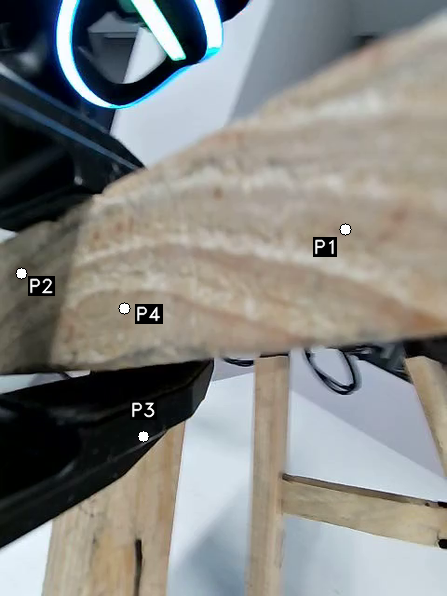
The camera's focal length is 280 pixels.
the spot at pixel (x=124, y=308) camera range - 6 cm.
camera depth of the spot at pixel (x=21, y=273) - 6 cm.
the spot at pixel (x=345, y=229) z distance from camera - 5 cm.
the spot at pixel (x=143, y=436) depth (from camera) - 6 cm.
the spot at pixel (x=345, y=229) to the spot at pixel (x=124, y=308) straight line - 4 cm.
